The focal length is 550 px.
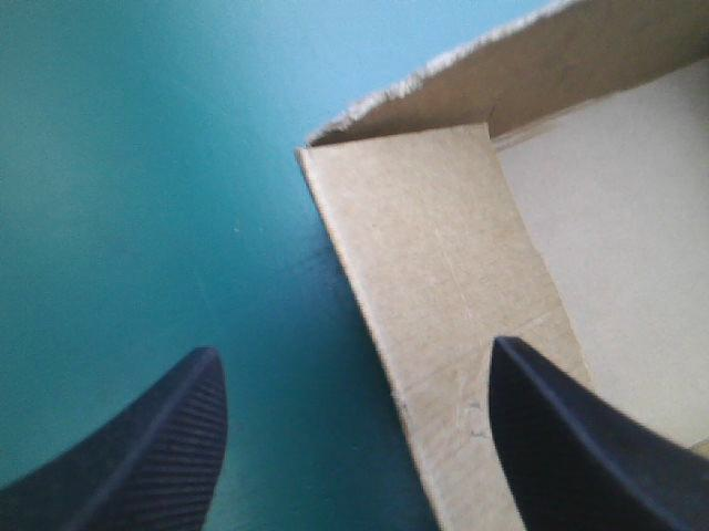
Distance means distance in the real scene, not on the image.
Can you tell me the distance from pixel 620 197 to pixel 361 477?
0.196m

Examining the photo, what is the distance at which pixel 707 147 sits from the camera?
28.8cm

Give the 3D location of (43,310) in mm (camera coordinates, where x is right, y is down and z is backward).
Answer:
(-163, 38, -294)

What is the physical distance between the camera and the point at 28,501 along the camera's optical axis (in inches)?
2.56

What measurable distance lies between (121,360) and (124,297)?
33 millimetres

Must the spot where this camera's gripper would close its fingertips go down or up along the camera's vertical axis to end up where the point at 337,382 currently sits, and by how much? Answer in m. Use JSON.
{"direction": "down", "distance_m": 0.043}

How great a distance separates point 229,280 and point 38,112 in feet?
0.468

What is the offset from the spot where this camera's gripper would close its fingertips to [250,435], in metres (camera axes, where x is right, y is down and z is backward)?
(-0.052, 0.070, -0.162)

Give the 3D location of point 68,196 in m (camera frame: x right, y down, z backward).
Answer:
(-0.153, -0.023, -0.300)

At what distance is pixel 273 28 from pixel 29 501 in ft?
0.924

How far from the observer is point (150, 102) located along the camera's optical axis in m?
0.305

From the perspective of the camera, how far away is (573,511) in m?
0.080

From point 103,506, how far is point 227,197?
0.241m

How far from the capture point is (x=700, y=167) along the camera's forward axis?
287 mm

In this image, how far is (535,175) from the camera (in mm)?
289

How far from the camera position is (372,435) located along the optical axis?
27.9 cm

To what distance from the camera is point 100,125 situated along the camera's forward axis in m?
0.304

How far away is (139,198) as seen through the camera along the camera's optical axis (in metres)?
0.299

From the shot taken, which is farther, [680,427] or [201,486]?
[680,427]

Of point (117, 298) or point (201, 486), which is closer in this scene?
point (201, 486)

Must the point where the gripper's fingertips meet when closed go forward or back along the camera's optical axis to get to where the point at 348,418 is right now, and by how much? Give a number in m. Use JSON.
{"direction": "forward", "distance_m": 0.161}

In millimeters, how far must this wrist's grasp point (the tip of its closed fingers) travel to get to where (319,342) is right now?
168

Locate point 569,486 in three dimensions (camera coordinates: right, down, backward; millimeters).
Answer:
(32, 36, -81)

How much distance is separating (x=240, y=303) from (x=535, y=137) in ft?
0.588
